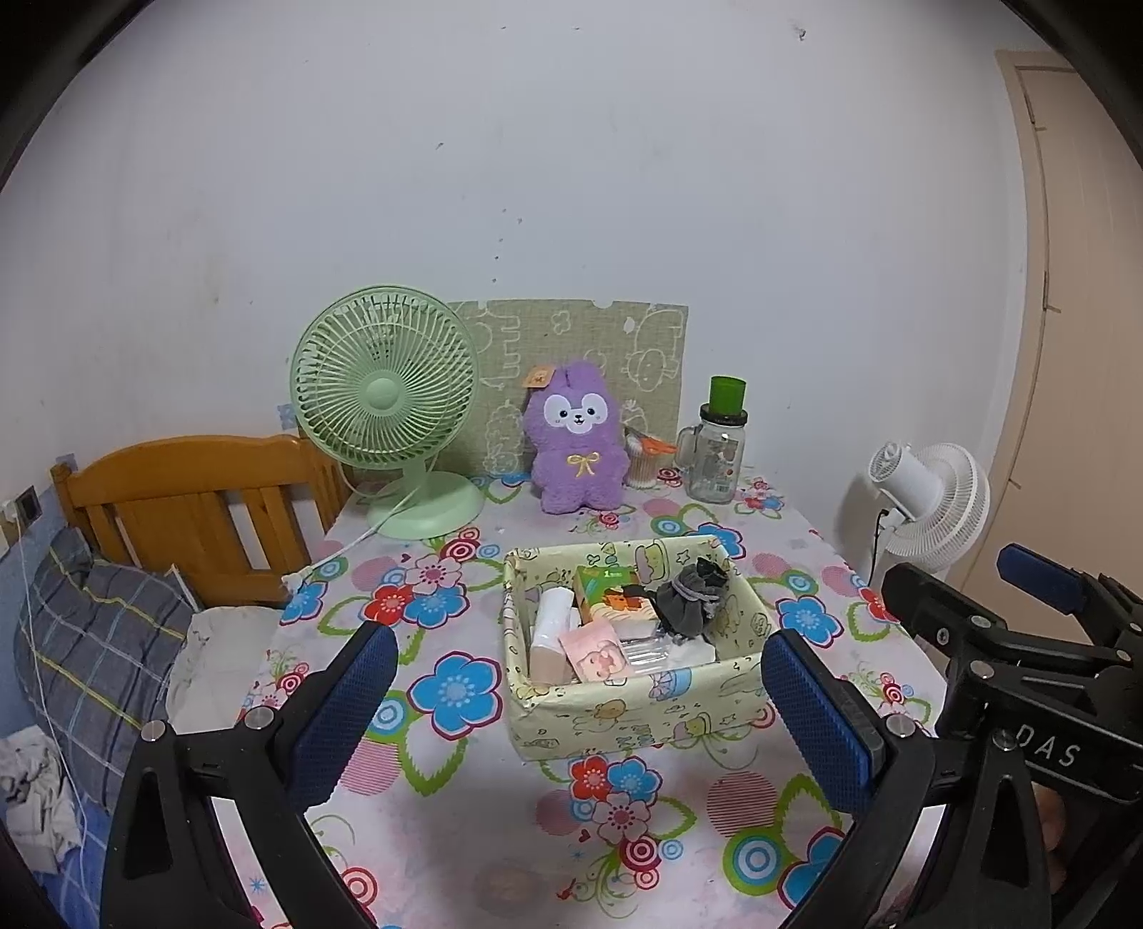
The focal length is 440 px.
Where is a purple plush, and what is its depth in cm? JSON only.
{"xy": [572, 447], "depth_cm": 59.8}
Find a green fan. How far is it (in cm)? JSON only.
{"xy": [386, 390], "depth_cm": 41.5}
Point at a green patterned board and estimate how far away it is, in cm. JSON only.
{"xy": [594, 344], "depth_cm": 65.1}
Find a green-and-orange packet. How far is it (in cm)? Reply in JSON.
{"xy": [615, 594], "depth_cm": 34.4}
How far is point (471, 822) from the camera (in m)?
0.243
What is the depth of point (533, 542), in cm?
55.9
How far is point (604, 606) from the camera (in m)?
0.330
